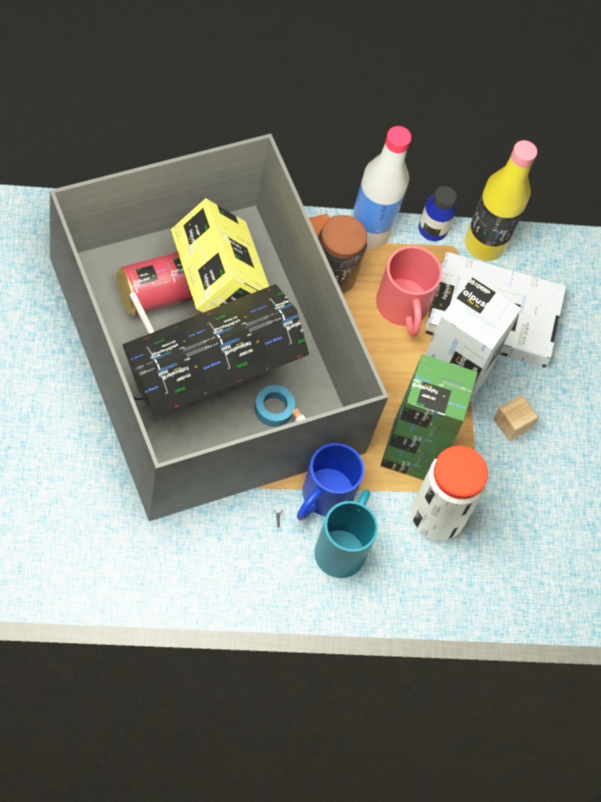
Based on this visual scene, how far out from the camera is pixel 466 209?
3.208 meters

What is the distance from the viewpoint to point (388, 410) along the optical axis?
2294 mm

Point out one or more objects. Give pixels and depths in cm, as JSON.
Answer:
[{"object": "pen", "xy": [142, 313], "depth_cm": 222.7}, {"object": "box", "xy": [428, 416], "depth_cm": 209.9}]

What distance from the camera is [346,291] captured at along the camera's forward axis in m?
2.354

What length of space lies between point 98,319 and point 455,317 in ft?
1.442

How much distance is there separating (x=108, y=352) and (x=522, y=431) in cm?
56.6

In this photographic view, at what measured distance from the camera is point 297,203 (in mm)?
2217

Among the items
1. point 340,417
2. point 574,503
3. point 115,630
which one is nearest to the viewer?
point 115,630

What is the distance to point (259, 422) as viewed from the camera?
88.93 inches

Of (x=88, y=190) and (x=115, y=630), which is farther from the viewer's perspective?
(x=88, y=190)

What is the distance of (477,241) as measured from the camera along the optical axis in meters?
2.383

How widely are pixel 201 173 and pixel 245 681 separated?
70.4cm

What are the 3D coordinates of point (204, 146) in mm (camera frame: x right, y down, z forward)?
(-177, -468, 3193)

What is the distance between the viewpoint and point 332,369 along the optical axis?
7.474ft

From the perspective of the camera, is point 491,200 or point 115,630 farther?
point 491,200

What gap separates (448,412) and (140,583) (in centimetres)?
43.6

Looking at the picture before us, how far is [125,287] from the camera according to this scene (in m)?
2.257

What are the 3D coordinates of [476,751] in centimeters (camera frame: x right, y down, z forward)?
(22.3, 44.5, 219.9)
